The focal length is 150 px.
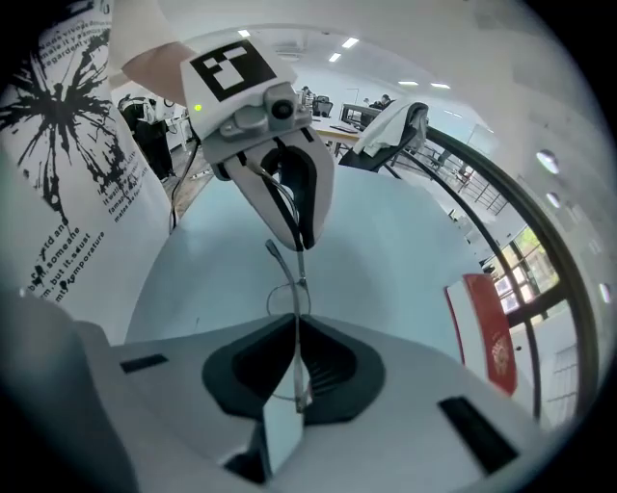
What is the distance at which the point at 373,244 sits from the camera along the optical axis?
10.73 inches

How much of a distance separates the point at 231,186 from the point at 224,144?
0.866ft

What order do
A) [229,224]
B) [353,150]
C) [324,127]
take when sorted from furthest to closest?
[324,127], [353,150], [229,224]

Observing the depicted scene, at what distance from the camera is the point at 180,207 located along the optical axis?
1472mm

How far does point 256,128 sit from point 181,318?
0.237m

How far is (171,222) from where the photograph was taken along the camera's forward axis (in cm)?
23.2

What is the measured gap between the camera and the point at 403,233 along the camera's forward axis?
12.04 inches

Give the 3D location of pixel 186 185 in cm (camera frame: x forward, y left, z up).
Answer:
(175.4, 173.0, 90.2)

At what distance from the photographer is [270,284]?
200 mm

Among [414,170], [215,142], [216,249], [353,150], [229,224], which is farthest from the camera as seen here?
[414,170]

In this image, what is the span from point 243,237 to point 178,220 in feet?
0.522

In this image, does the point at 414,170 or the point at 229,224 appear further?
the point at 414,170

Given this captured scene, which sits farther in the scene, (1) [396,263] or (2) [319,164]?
(1) [396,263]

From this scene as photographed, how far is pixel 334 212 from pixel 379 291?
0.618 feet

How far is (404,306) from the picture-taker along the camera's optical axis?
7.78 inches

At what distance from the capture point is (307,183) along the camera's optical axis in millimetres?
134

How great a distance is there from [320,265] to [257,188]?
15.4 centimetres

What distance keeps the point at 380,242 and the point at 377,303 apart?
133 mm

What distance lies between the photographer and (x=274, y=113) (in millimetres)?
94

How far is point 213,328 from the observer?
15.2 cm

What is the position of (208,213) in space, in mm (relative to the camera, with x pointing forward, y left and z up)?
(271, 195, 67)

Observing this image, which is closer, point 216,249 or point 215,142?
point 215,142

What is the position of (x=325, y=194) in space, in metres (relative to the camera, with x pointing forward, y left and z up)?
(0.133, -0.022, 0.049)
